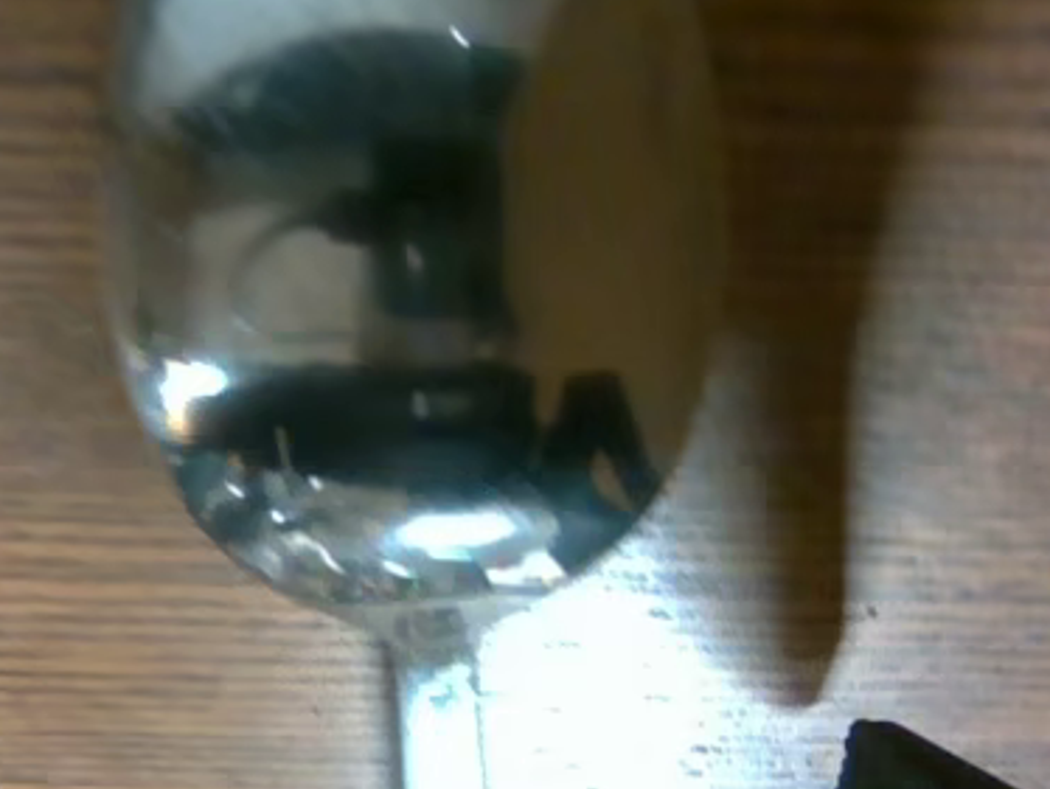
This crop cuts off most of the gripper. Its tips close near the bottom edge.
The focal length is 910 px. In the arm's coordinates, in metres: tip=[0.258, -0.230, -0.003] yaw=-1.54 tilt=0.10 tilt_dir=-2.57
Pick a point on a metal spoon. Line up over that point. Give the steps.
Metal spoon: pixel (416, 223)
Where the gripper would land: (395, 728)
Gap right in the picture ~ 0.002 m
Gap up in the picture ~ 0.059 m
Picture right, in the arm's axes = (cos(yaw), sin(yaw)) = (cos(-1.54), sin(-1.54)) = (0.031, -1.000)
Picture up, in the arm's axes = (-sin(yaw), cos(yaw)) = (1.000, 0.031)
Move = gap right * picture right + gap up * picture up = 0.002 * (0.031, -1.000) + 0.059 * (1.000, 0.031) = (0.059, 0.000) m
Goal = tip + move = (0.258, -0.230) + (0.059, 0.000) = (0.317, -0.230) m
Distance to move = sqrt(0.059**2 + 0.000**2) = 0.059 m
Lined up already (within 0.02 m)? 0.059 >= 0.02, so no
